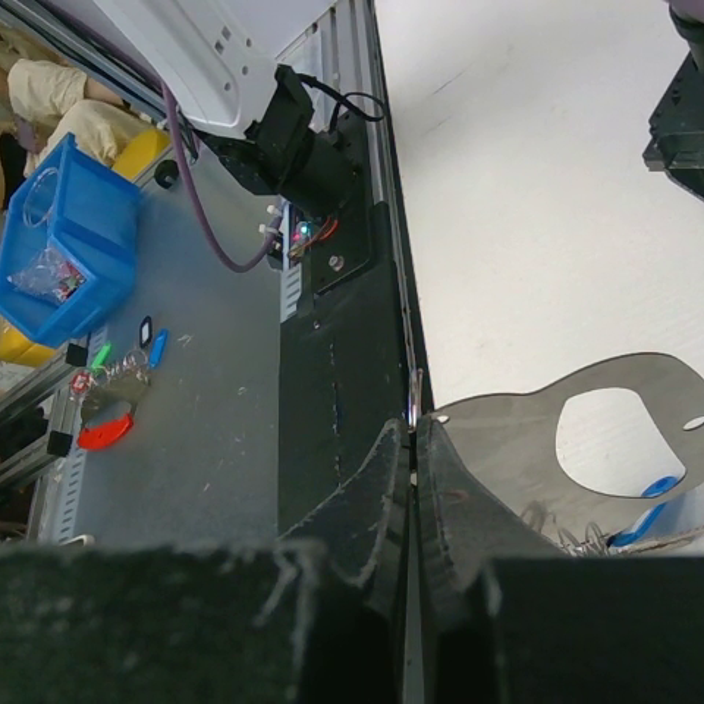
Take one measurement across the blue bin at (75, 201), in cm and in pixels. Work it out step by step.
Physical size ~ 24.2 cm
Edge pixels: (10, 322), (123, 179)
Size in the image = sqrt((123 - 10)**2 + (322 - 179)**2) = 182 px
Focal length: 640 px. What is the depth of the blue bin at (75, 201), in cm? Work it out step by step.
Depth = focal length * physical size / size in the image = 640 * 24.2 / 182 = 85.1 cm
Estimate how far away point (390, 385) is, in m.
0.466
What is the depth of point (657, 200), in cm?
38.2
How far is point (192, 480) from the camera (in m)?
0.576
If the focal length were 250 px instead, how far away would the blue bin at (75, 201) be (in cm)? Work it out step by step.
Depth = focal length * physical size / size in the image = 250 * 24.2 / 182 = 33.2 cm
